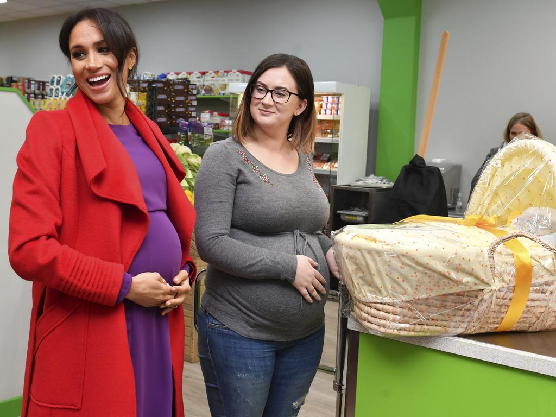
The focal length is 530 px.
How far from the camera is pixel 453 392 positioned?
1.26 meters

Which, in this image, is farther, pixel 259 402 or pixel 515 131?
pixel 515 131

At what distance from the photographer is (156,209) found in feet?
4.45

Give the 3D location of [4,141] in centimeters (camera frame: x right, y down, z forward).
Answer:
(-127, -31, 246)

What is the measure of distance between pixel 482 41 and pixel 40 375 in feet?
17.9

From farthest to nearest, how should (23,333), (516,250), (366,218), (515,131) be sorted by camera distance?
(366,218)
(515,131)
(23,333)
(516,250)

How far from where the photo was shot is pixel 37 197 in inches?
44.8

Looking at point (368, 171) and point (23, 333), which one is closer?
point (23, 333)

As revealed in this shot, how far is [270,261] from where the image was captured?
4.69 ft

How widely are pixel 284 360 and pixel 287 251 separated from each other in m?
0.34

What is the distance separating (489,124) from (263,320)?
475cm

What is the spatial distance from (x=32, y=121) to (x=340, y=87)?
4.44 m

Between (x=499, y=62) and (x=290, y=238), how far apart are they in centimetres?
472

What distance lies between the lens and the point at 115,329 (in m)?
1.23

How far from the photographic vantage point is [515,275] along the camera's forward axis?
46.5 inches

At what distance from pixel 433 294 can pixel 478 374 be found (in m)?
0.25

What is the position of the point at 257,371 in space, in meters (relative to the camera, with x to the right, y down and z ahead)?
(-0.06, 0.46, 1.48)

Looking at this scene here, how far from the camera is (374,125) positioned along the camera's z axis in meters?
6.23

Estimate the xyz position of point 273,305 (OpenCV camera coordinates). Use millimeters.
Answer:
(-11, 270, 1469)

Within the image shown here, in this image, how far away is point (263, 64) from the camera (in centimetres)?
162

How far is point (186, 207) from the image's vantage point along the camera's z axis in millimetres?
1430

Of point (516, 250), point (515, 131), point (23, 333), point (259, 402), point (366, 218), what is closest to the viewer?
point (516, 250)
